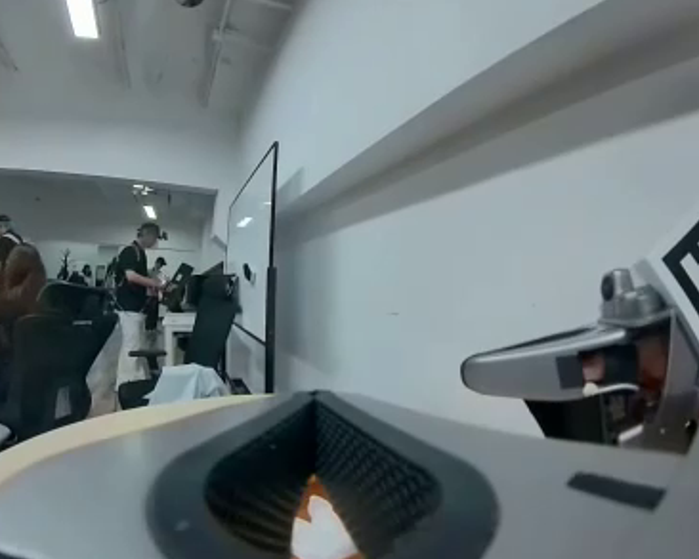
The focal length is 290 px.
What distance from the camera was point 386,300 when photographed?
0.967 metres

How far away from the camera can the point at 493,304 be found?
2.119 ft

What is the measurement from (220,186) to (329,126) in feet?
7.637

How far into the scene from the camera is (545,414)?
0.181 metres

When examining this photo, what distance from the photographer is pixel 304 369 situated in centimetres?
148.4

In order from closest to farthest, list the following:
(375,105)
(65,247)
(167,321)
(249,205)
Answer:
(375,105) < (249,205) < (167,321) < (65,247)

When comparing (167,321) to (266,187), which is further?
(167,321)

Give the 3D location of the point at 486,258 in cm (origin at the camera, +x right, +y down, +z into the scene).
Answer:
(32.5, -4.6, 66.5)

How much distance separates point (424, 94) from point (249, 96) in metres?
2.760

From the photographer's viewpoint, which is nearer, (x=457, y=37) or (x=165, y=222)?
(x=457, y=37)

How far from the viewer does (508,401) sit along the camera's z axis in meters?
0.590

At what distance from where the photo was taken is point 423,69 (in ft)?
1.973

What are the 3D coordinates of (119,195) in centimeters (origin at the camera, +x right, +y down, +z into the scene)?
(-372.8, -133.5, 368.9)

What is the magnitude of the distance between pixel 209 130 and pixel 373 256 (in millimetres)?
2878

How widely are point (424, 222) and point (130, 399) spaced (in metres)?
1.591

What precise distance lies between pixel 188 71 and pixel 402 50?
277.8cm

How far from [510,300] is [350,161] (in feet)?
2.054

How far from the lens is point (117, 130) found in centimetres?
219.0

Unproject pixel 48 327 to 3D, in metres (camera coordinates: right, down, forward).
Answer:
(-1.051, 0.198, 0.702)

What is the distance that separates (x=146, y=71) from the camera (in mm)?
2062

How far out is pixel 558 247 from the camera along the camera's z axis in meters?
0.521

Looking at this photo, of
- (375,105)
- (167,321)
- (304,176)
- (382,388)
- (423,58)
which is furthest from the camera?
(167,321)

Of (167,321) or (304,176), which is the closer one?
(304,176)
